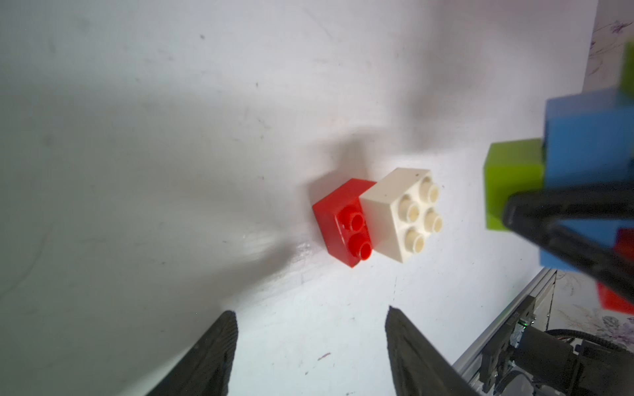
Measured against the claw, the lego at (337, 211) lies right.
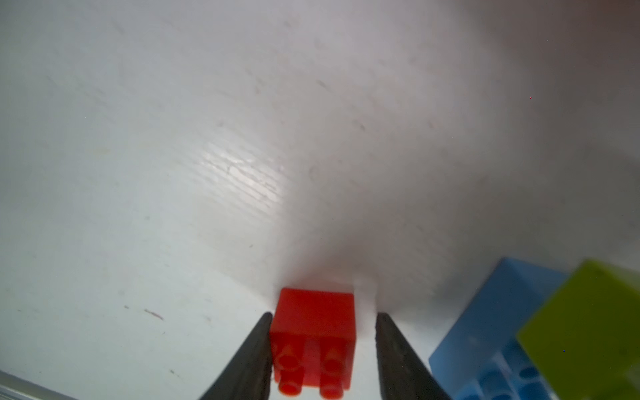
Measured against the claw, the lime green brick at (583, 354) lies right.
